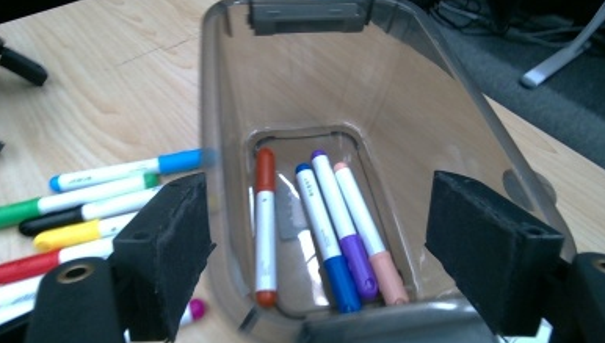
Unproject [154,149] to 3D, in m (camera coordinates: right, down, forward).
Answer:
(-0.141, -0.021, 0.318)

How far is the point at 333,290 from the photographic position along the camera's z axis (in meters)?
0.249

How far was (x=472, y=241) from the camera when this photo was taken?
0.080 m

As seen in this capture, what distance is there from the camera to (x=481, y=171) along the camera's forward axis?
207mm

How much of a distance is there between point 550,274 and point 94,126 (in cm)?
36.9

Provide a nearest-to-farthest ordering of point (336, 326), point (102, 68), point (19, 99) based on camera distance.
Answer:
1. point (336, 326)
2. point (19, 99)
3. point (102, 68)

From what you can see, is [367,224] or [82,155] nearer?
[367,224]

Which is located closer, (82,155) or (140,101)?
(82,155)

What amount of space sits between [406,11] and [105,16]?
1.250 feet

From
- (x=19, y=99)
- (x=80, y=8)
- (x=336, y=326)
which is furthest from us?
(x=80, y=8)

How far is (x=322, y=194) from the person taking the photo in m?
0.292

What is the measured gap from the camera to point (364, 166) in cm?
33.0

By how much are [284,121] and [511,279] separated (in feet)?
0.955

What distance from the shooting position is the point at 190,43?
1.351ft

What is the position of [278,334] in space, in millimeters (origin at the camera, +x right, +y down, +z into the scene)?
(-9, 60, 125)

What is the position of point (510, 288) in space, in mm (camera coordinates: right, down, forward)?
(41, 23, 69)

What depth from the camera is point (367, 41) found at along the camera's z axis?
0.942 ft

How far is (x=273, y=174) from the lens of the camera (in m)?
0.294

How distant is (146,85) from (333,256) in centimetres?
27.1

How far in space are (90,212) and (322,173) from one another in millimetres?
189

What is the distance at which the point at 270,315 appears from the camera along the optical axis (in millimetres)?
129

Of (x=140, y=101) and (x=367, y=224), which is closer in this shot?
(x=367, y=224)

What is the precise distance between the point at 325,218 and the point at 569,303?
8.43 inches
